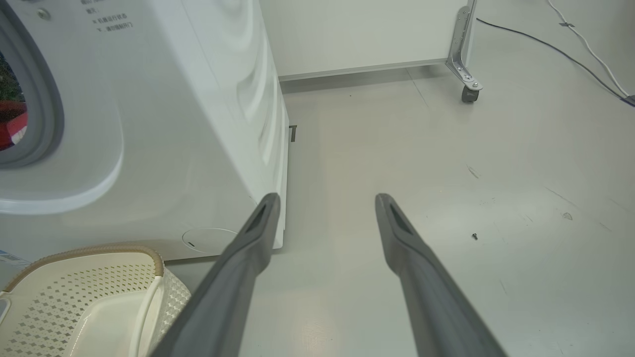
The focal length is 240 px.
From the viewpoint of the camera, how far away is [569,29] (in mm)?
1042

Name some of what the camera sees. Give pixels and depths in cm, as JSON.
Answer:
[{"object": "grey-ringed port", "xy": [49, 98], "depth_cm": 23.9}]

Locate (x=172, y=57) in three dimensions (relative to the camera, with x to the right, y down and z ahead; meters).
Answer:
(-0.124, -0.119, 0.207)

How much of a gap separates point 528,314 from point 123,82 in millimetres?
640

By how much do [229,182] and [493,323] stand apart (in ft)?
1.564

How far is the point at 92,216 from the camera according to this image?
36.2 centimetres

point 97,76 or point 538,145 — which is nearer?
point 97,76

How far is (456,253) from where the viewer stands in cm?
47.4

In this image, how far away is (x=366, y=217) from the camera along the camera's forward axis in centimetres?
55.3

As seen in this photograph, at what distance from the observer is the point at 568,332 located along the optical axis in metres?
0.361

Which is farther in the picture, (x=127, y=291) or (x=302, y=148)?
(x=302, y=148)

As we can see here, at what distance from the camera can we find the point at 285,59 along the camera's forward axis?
2.649 ft

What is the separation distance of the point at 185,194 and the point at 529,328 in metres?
0.577

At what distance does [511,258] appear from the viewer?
0.452m

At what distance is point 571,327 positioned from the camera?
0.366m

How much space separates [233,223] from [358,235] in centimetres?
26.3

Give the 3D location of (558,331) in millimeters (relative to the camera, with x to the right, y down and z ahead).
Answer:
(394, 223, 365)

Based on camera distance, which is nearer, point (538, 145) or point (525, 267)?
point (525, 267)
